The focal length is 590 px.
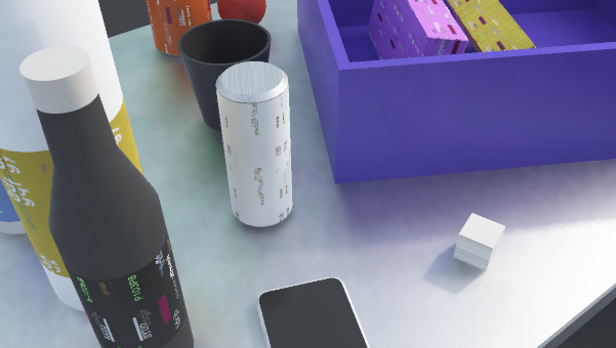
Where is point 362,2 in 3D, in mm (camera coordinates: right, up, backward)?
(67, 213, -745)

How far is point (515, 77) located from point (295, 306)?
0.257 m

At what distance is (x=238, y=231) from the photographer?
1.637 ft

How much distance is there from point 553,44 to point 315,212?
15.87 inches

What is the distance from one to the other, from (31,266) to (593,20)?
710 millimetres

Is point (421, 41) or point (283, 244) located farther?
point (421, 41)

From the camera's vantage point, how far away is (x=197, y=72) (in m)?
0.552

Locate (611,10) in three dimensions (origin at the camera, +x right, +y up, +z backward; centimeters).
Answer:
(37.9, 20.4, -75.8)

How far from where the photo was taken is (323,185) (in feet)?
1.778

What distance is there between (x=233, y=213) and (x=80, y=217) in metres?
0.228

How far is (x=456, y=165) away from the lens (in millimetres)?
547

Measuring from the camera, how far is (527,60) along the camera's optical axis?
1.580ft

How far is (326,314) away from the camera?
0.426m

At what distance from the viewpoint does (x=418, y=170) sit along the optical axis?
546 mm

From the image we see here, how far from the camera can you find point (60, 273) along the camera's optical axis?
411 millimetres
